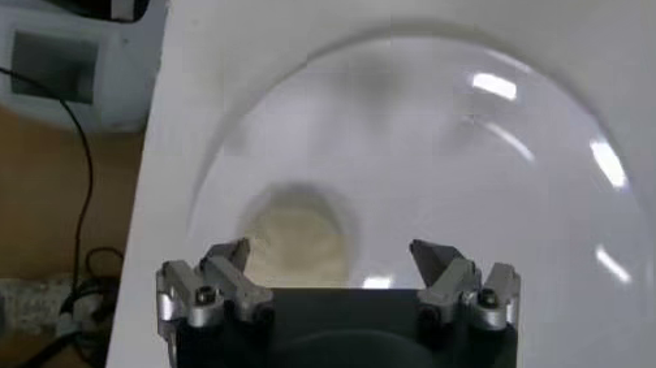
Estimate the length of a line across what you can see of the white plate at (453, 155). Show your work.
Actual span ≈ 30.3 cm
Opposite edges: (247, 114), (649, 271)
Span in the image = √((649 - 247)² + (271 - 114)²) = 432 px
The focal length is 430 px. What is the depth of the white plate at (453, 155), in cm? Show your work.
Distance from the camera = focal length · actual span / span in the image = 430 · 30.3 / 432 = 30.2 cm
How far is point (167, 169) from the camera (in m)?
0.315
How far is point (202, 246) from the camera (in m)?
0.291
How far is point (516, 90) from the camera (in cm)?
29.8
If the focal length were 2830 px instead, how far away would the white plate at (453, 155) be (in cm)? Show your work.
Distance from the camera = focal length · actual span / span in the image = 2830 · 30.3 / 432 = 198.5 cm
